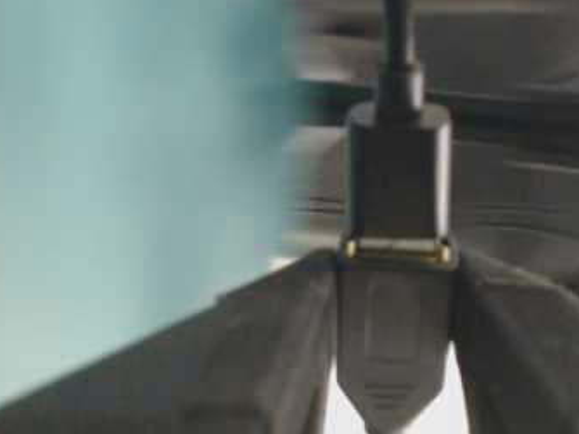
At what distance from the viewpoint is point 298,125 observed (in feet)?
1.89

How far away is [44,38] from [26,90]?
0.059 feet

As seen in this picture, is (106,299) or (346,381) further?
(106,299)

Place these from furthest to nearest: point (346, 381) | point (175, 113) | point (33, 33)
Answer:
point (175, 113), point (33, 33), point (346, 381)

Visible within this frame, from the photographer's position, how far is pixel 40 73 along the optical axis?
33.4 cm

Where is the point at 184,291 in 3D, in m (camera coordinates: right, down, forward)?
(-0.043, 0.031, 0.455)

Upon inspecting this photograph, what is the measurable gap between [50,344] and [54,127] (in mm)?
70

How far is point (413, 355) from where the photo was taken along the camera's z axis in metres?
0.16

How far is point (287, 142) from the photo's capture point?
563 millimetres

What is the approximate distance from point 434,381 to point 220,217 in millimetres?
332

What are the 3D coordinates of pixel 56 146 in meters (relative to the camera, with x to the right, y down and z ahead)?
(-0.073, -0.022, 0.348)

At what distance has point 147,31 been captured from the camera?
0.40m

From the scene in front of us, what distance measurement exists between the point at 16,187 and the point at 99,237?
0.187ft

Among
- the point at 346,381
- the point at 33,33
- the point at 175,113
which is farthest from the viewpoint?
the point at 175,113

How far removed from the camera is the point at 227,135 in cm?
48.2

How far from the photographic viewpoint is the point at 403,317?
0.511 ft

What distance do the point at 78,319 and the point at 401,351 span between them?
233 mm

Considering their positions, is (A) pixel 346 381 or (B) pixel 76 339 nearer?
(A) pixel 346 381

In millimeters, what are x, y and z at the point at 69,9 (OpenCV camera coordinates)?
(-68, -65, 345)

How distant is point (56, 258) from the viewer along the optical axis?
0.35 m

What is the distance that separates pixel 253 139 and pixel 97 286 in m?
0.15

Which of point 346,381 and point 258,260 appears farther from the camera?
point 258,260

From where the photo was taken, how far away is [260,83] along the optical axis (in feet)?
1.69
